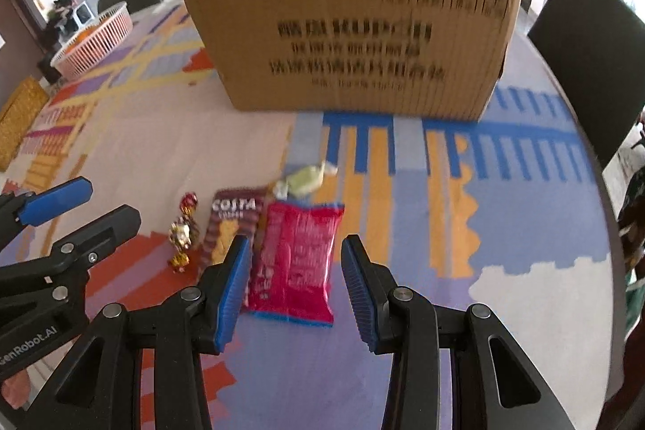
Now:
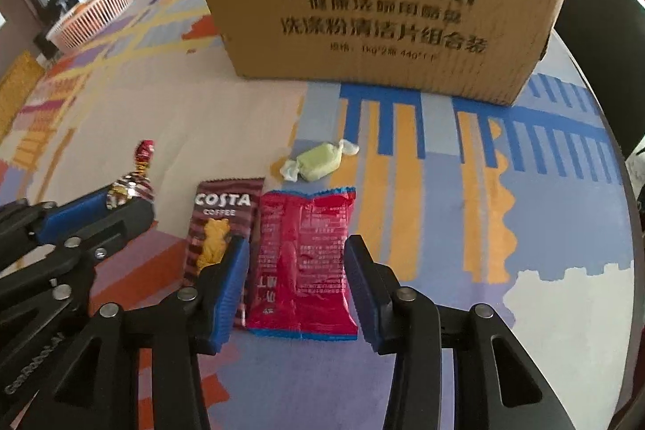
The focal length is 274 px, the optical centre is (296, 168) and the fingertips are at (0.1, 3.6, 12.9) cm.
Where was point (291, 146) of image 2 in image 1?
[281, 169]
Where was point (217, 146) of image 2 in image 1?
[220, 170]
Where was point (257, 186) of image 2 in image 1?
[261, 193]
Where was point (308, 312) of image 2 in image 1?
[296, 299]
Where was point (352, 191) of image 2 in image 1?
[341, 204]
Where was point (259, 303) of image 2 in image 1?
[257, 289]
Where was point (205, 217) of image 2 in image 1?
[219, 219]
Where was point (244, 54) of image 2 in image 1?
[239, 91]
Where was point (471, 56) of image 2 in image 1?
[432, 84]
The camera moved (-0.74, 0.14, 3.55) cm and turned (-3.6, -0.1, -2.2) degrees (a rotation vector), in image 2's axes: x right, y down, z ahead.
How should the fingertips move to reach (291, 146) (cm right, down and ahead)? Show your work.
In image 1: (281, 169)
Lens distortion: small
With the camera's turn undone = (281, 169) rotated by (3.6, 0.1, 2.2) degrees = (282, 151)
Shift in x = 282 - 291 = -9 px, too small to triangulate
Depth ≈ 18.4 cm
Right of the camera = (x - centre x) × depth / focal length = (291 - 296) × 18.4 / 274 = -0.3 cm
Down from the camera = (y - centre y) × depth / focal length = (146 - 168) × 18.4 / 274 = -1.5 cm
Offset = (right, down, depth) - fingertips = (-0.3, -1.5, 18.4) - (0.1, 3.6, 12.9) = (-0.4, -5.1, 5.5) cm
Between the fingers? no
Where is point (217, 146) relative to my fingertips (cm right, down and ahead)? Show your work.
In image 1: (220, 170)
Lens distortion: small
With the camera's turn undone = (220, 170) rotated by (3.6, 0.1, 2.2) degrees = (221, 150)
Shift in x = 221 - 217 = 4 px, too small to triangulate
Depth ≈ 19.5 cm
Right of the camera ≈ -5.8 cm
Down from the camera ≈ -1.6 cm
Offset = (right, down, depth) - fingertips = (-5.8, -1.6, 19.5) - (0.1, 3.6, 12.9) = (-5.9, -5.2, 6.6) cm
Between the fingers? no
